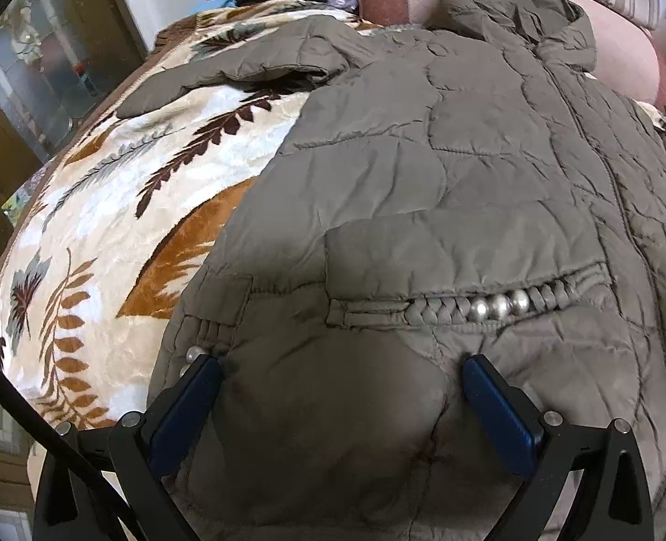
what depth is the spot at (558, 272) at 9.4 centimeters
farther from camera: the spot at (314, 379) than the spot at (166, 320)? (Y/N) N
Distance of the spot at (558, 272) relative to the spot at (557, 184)? 7.3 centimeters
Find the depth of the spot at (316, 245). 12.8 centimeters
Of the spot at (561, 183) and the spot at (196, 98), which has the smaller depth? the spot at (561, 183)
What's the z-distance of the spot at (557, 184) from the camera? 12.8 centimeters
